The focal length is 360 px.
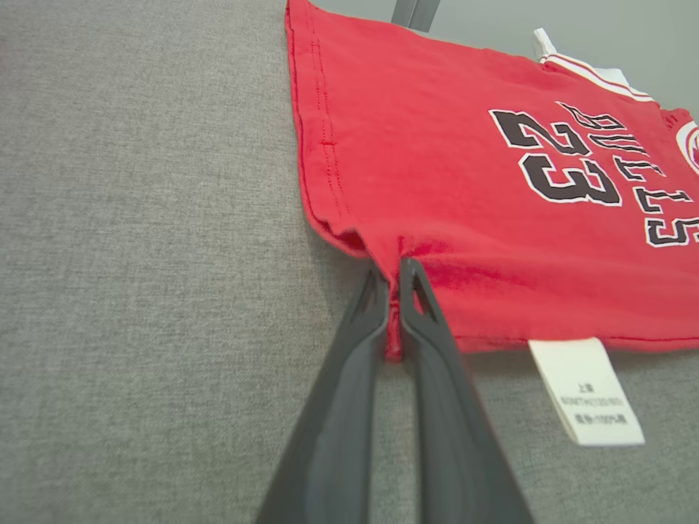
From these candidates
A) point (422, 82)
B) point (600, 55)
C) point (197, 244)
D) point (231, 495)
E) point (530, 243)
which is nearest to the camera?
point (231, 495)

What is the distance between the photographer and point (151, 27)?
226 millimetres

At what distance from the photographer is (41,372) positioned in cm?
11.6

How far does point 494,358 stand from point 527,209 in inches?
4.00

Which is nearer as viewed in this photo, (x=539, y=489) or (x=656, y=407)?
(x=539, y=489)

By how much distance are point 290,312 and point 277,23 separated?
0.240 m

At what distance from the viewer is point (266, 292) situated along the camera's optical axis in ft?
0.470

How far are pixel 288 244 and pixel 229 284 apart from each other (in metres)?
0.030

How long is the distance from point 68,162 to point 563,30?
32.13 inches

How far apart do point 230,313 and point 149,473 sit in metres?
0.054

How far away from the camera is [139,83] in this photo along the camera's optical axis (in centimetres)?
19.2

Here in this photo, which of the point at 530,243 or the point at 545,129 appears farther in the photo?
the point at 545,129

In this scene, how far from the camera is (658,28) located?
0.622 m

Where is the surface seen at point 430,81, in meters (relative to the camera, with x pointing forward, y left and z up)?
(0.266, -0.063, 0.141)

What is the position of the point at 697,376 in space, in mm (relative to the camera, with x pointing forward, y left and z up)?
(171, -186, -62)

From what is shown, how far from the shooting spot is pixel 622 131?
297 millimetres

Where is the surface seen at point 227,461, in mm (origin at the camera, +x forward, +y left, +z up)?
(116, 38, -63)

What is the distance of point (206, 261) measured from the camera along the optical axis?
14.5 centimetres

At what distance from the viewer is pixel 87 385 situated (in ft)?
0.384

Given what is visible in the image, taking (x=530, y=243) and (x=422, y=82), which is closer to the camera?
(x=530, y=243)

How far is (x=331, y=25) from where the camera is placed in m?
0.282

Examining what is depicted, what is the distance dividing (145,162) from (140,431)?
4.43 inches

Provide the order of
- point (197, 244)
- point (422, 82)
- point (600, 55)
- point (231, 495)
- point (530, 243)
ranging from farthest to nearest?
point (600, 55)
point (422, 82)
point (530, 243)
point (197, 244)
point (231, 495)
